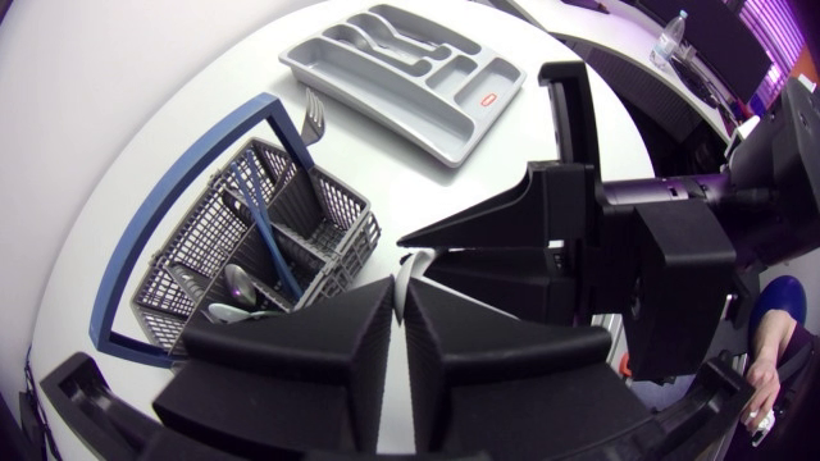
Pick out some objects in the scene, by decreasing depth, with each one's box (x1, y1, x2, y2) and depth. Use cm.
- gray cutlery tray: [279, 5, 525, 168]; 42.9 cm
- gray cutlery basket: [132, 138, 381, 356]; 33.4 cm
- metal fork: [301, 87, 325, 146]; 22.4 cm
- metal spoon: [224, 264, 256, 306]; 20.2 cm
- metal spoon: [208, 302, 283, 324]; 17.3 cm

